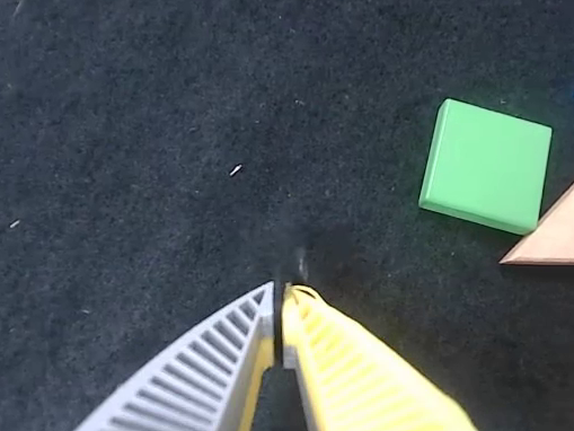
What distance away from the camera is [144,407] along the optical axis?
3.54 inches

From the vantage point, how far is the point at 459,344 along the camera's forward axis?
0.491 ft

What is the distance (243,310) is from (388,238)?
0.055 m

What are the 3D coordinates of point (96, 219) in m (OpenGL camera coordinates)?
(-0.058, -0.001, -0.158)

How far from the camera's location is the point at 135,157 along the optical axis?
0.163 metres

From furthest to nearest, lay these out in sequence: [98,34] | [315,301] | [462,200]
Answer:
[98,34], [462,200], [315,301]

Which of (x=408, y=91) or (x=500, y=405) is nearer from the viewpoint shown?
(x=500, y=405)

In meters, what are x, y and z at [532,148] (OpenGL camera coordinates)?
(0.075, 0.021, -0.155)

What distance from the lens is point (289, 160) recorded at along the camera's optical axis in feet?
0.533

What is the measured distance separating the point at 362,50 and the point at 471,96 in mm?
39

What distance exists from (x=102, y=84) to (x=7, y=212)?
4.9 cm

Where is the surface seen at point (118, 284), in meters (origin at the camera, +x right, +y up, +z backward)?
(-0.049, -0.020, -0.153)

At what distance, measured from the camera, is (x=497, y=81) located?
17.0 centimetres

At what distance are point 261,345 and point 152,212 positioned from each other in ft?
0.200

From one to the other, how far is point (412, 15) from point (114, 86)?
102 mm

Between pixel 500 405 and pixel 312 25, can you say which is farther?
pixel 312 25

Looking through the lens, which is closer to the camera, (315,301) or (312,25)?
(315,301)

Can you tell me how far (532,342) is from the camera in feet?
0.492

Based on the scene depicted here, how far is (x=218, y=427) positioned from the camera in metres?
0.087

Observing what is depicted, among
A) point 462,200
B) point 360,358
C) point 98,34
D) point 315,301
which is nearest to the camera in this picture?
point 360,358

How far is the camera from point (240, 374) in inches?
3.99

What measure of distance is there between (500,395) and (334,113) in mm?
99

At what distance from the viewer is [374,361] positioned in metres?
0.103
